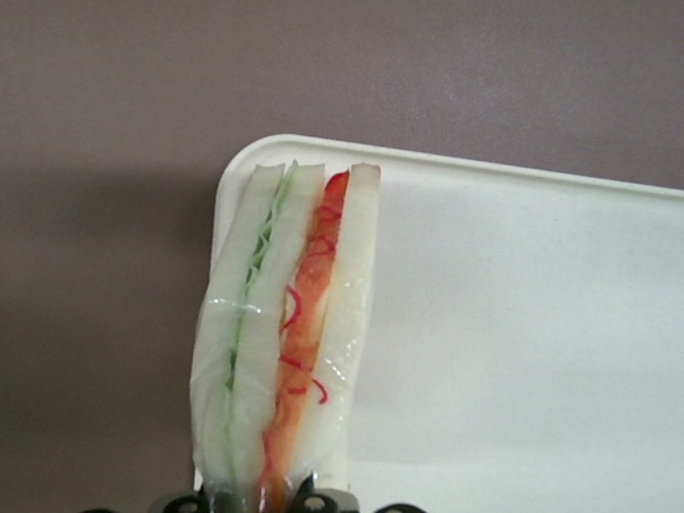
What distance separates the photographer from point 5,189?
258 millimetres

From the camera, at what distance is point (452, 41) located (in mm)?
247

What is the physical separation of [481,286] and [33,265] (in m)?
0.237

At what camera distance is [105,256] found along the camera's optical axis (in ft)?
0.870

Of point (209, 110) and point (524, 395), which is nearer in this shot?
point (209, 110)

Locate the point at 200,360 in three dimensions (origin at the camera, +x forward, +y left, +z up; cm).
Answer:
(15.0, 4.2, -3.1)

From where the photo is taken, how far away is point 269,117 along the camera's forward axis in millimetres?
253

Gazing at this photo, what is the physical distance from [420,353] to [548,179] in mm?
112

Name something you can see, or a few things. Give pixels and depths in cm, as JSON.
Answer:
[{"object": "sandwich", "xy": [285, 341], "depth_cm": 15.0}]

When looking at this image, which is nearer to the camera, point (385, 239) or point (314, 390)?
point (314, 390)

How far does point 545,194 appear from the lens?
261 mm

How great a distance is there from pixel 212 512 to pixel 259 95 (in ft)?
0.637

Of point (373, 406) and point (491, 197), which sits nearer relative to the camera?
point (491, 197)

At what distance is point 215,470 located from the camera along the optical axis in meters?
0.131

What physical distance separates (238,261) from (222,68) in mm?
124

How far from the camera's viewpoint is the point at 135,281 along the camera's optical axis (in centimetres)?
26.8

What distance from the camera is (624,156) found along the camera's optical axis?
259 mm

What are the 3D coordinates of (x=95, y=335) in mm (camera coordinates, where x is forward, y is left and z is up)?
(274, 135, -43)
